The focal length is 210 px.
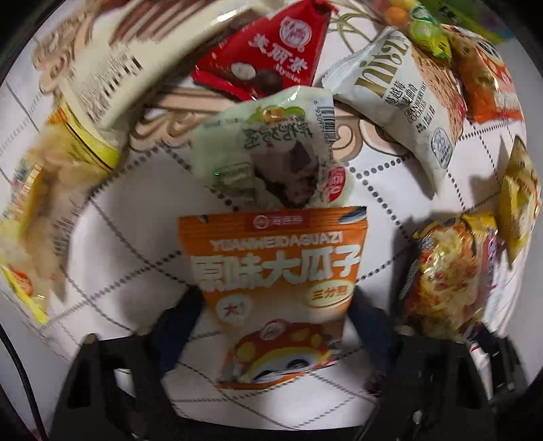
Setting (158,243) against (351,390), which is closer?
(158,243)

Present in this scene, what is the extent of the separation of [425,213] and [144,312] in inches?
6.52

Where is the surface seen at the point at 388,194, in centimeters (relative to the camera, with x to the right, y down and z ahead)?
(5.6, -1.8, 9.0)

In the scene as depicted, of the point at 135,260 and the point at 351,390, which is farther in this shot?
the point at 351,390

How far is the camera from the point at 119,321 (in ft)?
0.304

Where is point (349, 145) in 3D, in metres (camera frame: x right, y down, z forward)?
(0.034, -0.039, 0.085)

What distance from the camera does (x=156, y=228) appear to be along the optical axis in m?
0.085

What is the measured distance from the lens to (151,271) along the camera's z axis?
89mm

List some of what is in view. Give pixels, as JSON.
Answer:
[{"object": "red chocolate pack", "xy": [267, 64]}, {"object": "white cookie pack", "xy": [403, 105]}, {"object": "pale green pack", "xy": [271, 152]}, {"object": "orange sunflower-seed bag", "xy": [275, 271]}]

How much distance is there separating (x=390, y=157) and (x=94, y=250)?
16.3 cm

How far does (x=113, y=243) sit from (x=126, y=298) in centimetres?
3.1

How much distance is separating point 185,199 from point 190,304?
4.5cm

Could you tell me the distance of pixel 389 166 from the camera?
8.8 cm

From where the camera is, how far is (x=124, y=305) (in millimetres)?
91

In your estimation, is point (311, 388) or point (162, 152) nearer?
point (162, 152)

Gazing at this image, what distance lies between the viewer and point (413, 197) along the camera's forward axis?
9.2 cm

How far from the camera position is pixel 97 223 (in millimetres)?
81

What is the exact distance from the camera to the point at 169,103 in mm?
72
